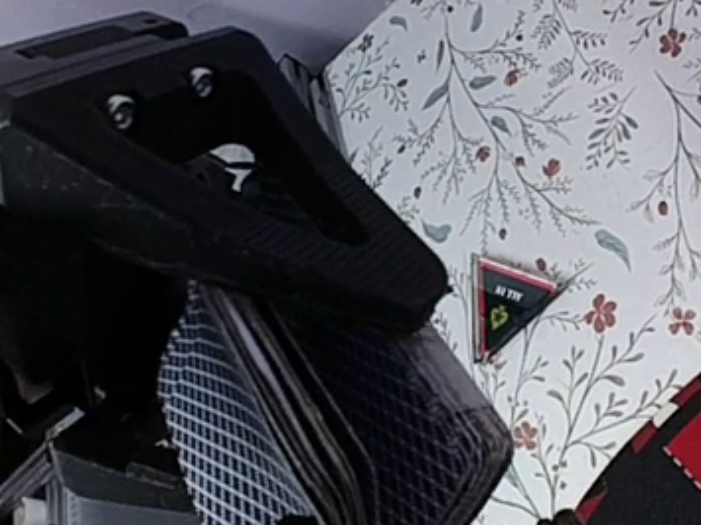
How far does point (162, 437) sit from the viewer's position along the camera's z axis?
6.19 inches

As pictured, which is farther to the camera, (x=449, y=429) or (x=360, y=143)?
(x=360, y=143)

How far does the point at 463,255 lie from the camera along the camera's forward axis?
416 millimetres

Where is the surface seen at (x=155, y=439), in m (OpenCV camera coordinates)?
(-0.048, 0.043, 0.157)

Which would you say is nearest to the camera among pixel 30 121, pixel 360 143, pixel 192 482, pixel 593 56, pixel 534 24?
pixel 30 121

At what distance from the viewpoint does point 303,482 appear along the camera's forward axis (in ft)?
0.319

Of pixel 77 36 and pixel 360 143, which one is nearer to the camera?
pixel 77 36

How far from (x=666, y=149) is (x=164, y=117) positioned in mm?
294

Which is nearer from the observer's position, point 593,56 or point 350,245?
point 350,245

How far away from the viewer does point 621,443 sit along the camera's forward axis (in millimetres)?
304

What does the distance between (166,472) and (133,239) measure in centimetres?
6.5

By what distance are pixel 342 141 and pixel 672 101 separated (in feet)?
0.929

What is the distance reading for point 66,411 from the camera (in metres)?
0.166

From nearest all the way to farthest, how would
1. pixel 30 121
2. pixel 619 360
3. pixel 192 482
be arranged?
pixel 30 121 < pixel 192 482 < pixel 619 360

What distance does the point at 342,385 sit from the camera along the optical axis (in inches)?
4.29

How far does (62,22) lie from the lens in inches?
23.12

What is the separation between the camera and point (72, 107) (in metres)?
0.105

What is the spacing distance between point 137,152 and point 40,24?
587 millimetres

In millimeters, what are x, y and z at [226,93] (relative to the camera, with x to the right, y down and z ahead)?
(-26, -34, 133)

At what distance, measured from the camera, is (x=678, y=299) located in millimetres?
303

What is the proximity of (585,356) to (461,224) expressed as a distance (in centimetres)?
12.9

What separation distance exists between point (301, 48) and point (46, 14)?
0.857ft

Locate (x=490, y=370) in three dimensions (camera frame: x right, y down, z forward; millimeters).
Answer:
(79, 62, 377)
